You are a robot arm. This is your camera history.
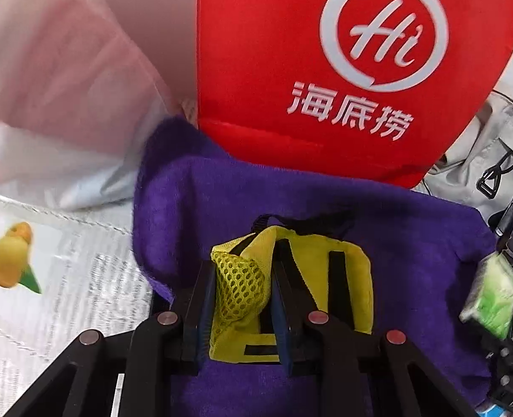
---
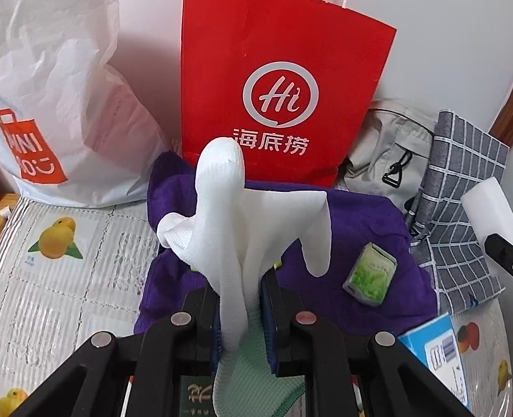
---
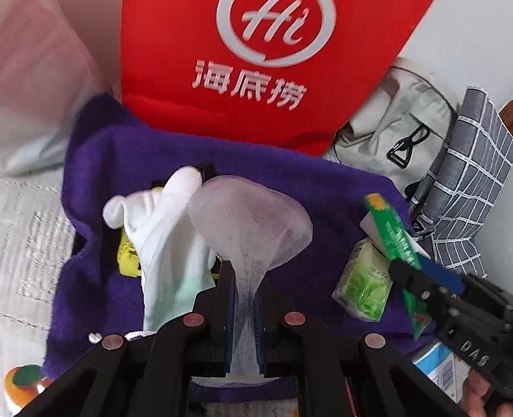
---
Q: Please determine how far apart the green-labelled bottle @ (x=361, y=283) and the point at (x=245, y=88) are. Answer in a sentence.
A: The real-world distance between the green-labelled bottle @ (x=361, y=283) and the point at (x=245, y=88) is approximately 20 cm.
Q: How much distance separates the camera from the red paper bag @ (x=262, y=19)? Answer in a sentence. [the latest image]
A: The image puts the red paper bag @ (x=262, y=19) at a depth of 15 cm.
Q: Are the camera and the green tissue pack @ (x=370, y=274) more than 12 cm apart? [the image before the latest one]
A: yes
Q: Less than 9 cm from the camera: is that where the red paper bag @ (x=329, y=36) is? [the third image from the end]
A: no
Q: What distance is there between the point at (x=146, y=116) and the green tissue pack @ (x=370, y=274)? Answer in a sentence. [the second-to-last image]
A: The green tissue pack @ (x=370, y=274) lies at a distance from the point at (x=146, y=116) of about 34 cm.
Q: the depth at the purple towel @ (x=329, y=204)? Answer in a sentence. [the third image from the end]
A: The distance between the lens and the purple towel @ (x=329, y=204) is 21 cm.
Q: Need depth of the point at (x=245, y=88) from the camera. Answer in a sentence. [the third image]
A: The point at (x=245, y=88) is at a depth of 20 cm.
